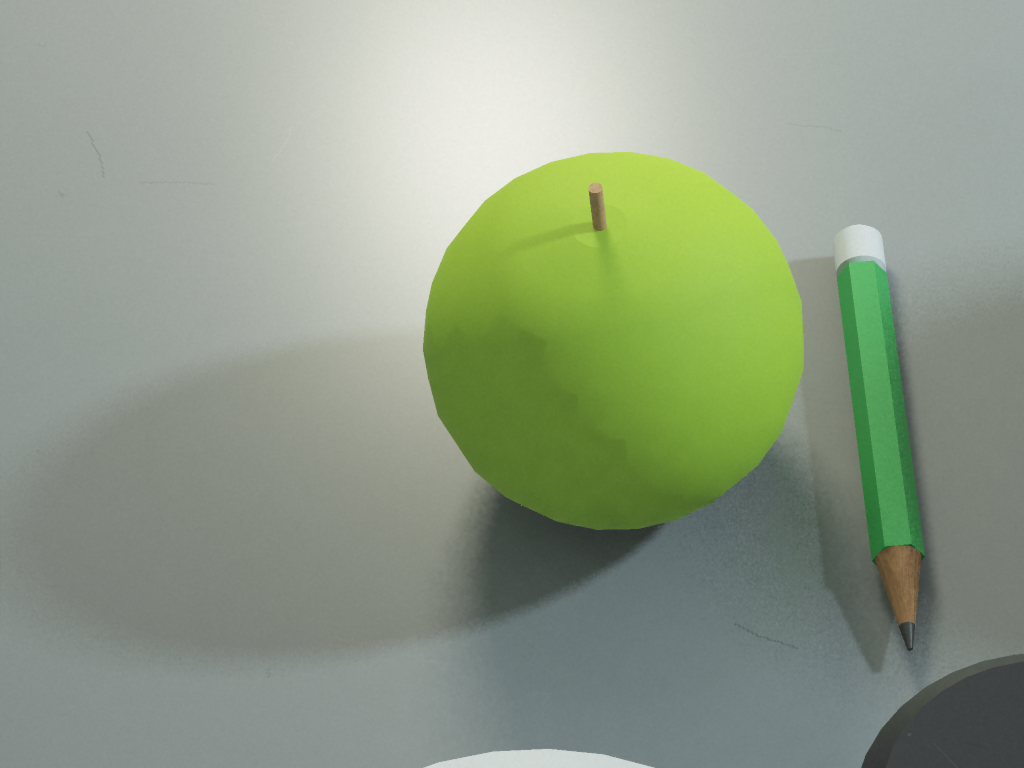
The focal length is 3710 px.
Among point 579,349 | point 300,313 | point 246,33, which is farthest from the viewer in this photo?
point 246,33

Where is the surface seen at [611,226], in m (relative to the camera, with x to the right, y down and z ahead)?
(0.018, -0.028, 0.660)

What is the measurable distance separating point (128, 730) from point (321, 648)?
0.127ft

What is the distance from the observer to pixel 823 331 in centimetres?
72.3

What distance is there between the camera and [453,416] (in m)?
0.672

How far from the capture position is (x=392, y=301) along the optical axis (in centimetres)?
73.9

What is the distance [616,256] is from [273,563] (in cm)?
9.6

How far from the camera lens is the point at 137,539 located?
2.323ft

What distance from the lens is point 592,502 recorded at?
66.7 cm

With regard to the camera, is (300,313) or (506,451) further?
(300,313)

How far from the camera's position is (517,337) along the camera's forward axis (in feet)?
2.151

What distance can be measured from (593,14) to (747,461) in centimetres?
14.6

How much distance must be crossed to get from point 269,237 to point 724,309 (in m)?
0.131

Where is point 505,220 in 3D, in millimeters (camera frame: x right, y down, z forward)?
(-1, -29, 668)

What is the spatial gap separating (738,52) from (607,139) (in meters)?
0.035

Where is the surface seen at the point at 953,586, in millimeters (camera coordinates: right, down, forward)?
(81, 37, 683)

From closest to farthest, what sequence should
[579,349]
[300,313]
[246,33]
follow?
1. [579,349]
2. [300,313]
3. [246,33]

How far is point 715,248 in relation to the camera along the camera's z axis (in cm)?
66.1

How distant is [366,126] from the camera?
2.524ft

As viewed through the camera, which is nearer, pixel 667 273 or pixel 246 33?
pixel 667 273

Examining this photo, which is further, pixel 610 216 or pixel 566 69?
pixel 566 69

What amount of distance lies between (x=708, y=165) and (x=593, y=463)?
0.375 feet

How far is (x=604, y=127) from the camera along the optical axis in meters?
0.763
